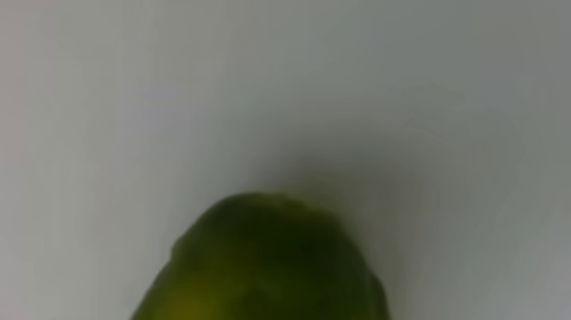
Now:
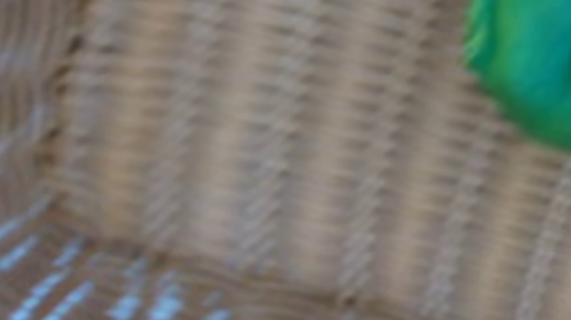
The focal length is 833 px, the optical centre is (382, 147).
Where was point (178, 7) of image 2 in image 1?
out of view
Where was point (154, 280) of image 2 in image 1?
out of view
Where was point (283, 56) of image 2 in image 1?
out of view
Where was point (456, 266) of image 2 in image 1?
out of view
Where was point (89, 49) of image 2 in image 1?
out of view
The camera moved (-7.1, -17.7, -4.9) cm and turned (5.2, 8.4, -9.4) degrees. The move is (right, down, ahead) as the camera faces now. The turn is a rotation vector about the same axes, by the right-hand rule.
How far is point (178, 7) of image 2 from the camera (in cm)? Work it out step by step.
Same point in image 1: out of view, so can't triangulate
Depth by eye ≈ 20.9 cm
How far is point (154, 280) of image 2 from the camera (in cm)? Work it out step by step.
Same point in image 1: out of view, so can't triangulate
Depth by eye ≈ 21.0 cm
